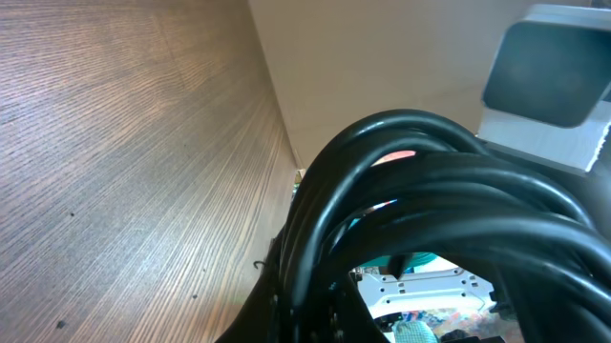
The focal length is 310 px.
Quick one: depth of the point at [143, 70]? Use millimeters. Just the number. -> 322
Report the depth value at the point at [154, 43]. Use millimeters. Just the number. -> 349
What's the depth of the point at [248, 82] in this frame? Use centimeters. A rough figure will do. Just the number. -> 65
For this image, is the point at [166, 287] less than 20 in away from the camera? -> Yes.
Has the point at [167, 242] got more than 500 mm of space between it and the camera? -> No.
